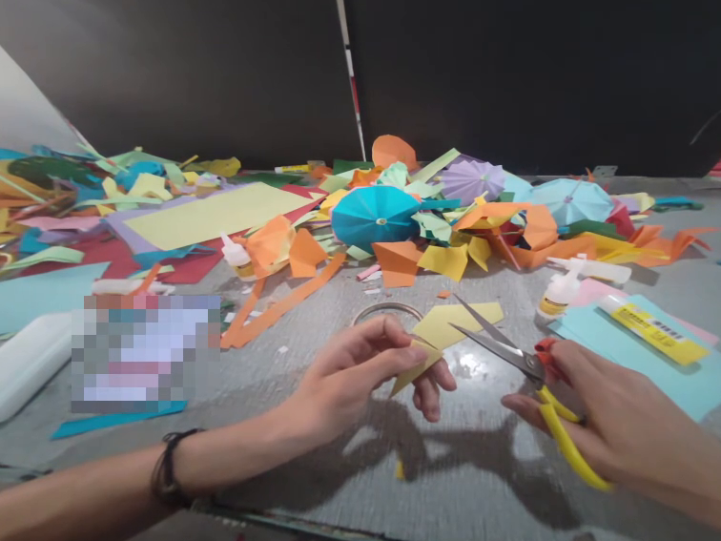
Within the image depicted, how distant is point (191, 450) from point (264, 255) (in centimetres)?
26.7

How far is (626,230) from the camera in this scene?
1.531 feet

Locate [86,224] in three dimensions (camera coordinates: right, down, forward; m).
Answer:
(-0.516, -0.120, 0.648)

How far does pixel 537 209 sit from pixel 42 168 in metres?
1.032

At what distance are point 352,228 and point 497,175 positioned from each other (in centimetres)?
31.7

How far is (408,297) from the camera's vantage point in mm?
403

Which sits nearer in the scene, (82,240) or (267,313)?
(267,313)

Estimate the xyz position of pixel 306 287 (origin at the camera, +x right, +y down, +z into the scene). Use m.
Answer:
(-0.074, 0.031, 0.443)

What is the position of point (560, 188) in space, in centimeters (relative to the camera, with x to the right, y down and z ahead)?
(34.2, -18.8, 48.4)

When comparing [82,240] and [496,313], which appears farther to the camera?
[82,240]

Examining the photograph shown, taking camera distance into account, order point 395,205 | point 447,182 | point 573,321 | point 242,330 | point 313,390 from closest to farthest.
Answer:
point 313,390
point 573,321
point 242,330
point 395,205
point 447,182

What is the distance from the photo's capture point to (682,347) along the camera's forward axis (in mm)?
278

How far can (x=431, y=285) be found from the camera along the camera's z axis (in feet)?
1.362

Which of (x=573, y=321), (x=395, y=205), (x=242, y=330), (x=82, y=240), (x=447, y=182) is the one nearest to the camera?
(x=573, y=321)

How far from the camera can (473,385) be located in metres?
0.296

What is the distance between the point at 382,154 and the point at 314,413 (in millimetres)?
661

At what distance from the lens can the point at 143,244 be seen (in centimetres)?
58.4

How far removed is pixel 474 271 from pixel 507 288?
0.054 m

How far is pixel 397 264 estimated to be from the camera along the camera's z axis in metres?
0.434

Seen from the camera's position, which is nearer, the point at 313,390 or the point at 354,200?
the point at 313,390

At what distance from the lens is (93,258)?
0.575m

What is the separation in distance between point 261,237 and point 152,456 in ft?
0.966

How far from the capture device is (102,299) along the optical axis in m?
0.451
